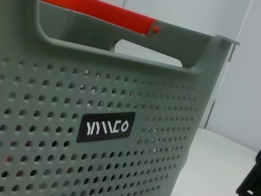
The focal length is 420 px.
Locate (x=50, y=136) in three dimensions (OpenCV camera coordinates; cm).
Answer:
(-5.2, 2.5, 27.7)

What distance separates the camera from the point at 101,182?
33.4cm

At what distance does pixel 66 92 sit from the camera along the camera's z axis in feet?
0.895

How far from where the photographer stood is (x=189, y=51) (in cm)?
48.0

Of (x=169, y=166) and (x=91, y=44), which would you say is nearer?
(x=169, y=166)

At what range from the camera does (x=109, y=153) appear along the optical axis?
328 mm

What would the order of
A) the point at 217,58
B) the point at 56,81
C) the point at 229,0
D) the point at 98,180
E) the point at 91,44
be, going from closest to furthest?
the point at 56,81 → the point at 98,180 → the point at 217,58 → the point at 91,44 → the point at 229,0

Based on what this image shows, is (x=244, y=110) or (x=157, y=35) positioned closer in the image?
(x=157, y=35)

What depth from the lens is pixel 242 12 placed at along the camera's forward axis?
2.986ft

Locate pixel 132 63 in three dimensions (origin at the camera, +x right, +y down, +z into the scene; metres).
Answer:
(0.002, -0.025, 0.305)

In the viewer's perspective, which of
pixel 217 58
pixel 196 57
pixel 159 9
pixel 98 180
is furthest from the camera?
pixel 159 9

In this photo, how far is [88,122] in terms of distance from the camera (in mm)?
297

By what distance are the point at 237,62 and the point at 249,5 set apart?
0.409ft

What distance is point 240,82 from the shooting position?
36.69 inches

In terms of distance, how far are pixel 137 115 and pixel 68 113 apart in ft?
0.242

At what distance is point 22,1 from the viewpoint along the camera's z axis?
8.86 inches

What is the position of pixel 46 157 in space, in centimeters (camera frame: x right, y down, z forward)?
(-5.6, 3.9, 28.1)

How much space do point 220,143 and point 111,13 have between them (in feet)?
1.440

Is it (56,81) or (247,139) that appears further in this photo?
(247,139)

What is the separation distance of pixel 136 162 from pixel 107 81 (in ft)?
0.313

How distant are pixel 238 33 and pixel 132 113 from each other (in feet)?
2.167

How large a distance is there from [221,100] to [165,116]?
0.611 meters

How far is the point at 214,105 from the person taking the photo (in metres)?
0.967
